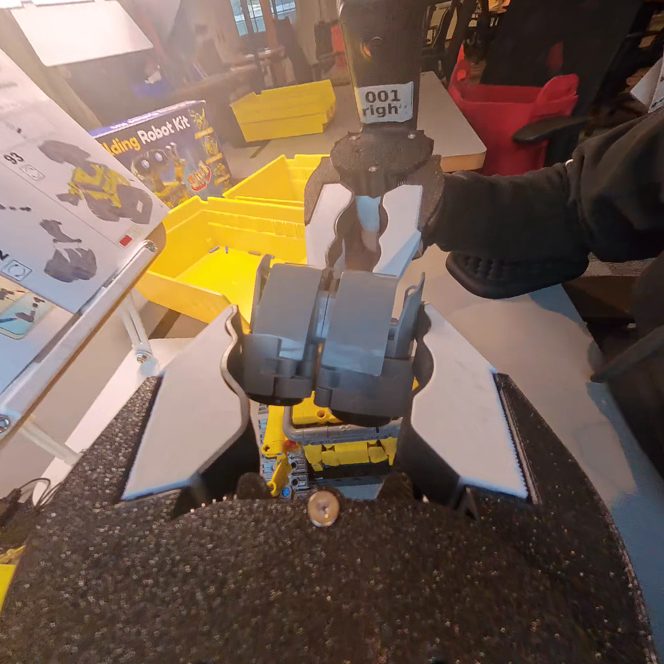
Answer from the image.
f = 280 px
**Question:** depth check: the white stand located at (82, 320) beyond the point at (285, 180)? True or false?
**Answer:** false

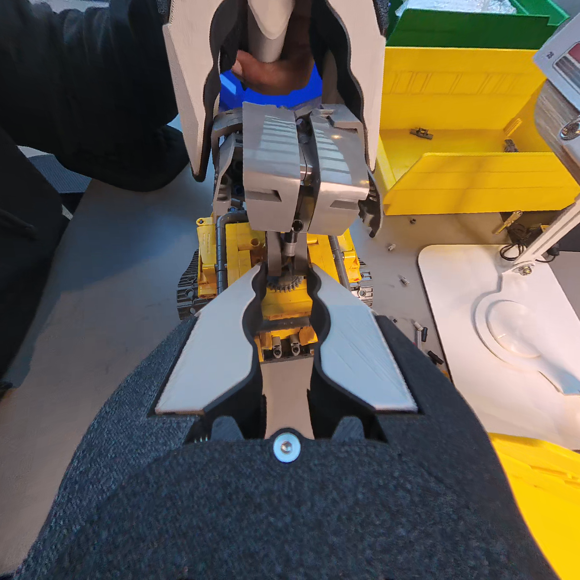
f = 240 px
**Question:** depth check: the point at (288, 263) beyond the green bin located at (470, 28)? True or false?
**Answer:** false

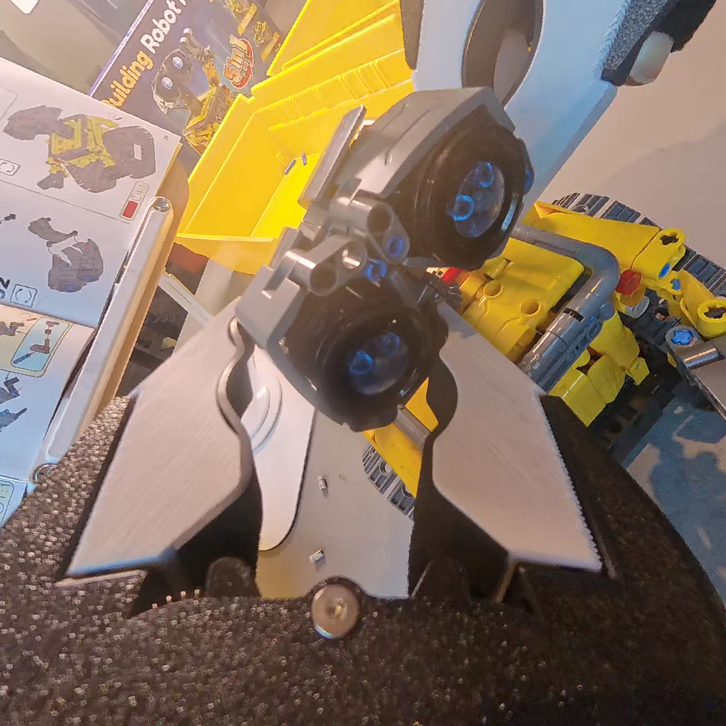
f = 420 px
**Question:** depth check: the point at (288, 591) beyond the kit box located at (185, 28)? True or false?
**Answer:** false

